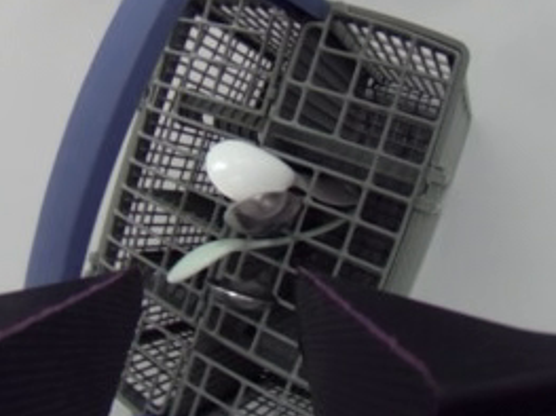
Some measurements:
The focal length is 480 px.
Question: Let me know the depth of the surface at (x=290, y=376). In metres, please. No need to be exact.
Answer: 0.20

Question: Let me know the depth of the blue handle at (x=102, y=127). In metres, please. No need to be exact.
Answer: 0.12

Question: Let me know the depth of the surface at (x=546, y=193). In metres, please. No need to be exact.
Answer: 0.26

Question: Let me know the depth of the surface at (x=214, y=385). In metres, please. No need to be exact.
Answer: 0.22

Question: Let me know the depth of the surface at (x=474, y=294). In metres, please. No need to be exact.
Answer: 0.28

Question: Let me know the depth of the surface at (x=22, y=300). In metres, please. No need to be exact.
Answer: 0.07

